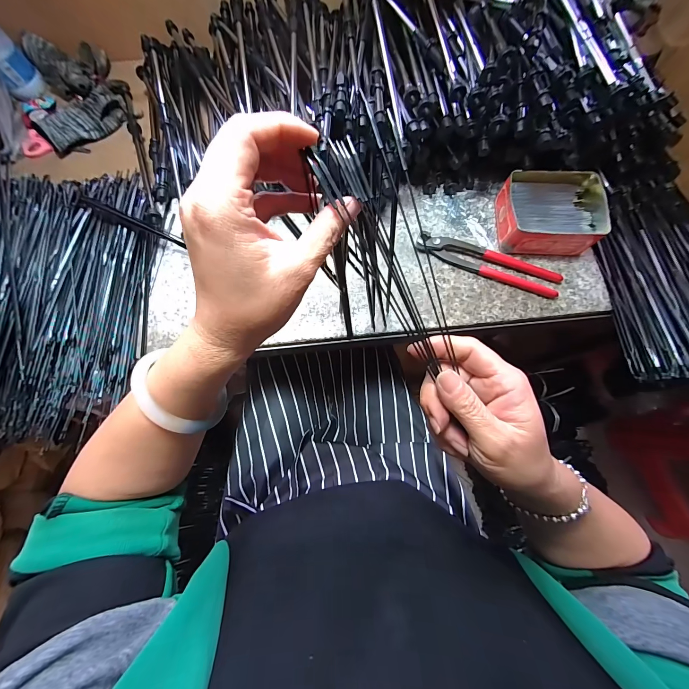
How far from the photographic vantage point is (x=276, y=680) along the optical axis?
0.168m

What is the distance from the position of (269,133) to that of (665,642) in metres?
0.394

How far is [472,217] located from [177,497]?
494mm

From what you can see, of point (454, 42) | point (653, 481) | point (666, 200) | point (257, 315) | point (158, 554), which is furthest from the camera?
point (653, 481)

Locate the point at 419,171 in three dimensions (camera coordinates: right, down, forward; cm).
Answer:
(11.0, -25.4, 43.3)

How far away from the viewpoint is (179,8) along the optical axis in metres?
0.489

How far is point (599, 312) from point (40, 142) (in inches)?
36.31

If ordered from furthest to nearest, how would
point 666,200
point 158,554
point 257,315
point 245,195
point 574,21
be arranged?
1. point 666,200
2. point 574,21
3. point 158,554
4. point 257,315
5. point 245,195

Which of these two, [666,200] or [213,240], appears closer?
[213,240]

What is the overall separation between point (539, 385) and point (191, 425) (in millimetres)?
1047

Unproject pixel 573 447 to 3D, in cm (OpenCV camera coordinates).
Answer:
(72.9, 32.7, 93.6)

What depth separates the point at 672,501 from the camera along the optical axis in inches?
39.00

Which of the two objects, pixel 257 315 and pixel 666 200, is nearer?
pixel 257 315

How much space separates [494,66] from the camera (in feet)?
1.060

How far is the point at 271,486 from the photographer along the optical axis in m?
0.445

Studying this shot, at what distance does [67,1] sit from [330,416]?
79.9 cm

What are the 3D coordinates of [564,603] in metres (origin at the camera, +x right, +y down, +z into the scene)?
(0.172, 0.203, 0.231)

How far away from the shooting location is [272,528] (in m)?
0.299

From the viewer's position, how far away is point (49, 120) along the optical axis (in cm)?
49.0

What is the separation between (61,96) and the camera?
1.741 ft

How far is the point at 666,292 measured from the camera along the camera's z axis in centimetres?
37.5

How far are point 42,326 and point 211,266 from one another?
0.369 m

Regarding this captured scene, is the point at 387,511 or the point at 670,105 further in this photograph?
the point at 670,105
